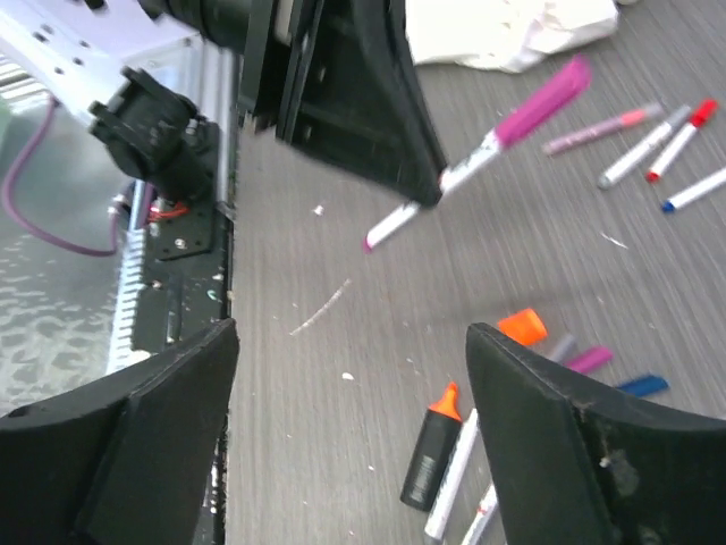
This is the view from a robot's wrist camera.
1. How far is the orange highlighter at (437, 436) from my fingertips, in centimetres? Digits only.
23.3
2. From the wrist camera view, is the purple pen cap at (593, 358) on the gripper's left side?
no
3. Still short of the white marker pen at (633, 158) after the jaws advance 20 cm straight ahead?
yes
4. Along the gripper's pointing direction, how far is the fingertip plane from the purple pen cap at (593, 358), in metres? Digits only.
0.094
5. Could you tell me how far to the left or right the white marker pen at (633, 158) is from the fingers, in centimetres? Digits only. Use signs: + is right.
26.7
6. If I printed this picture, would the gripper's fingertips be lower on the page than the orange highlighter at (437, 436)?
no
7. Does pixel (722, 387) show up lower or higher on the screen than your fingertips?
lower
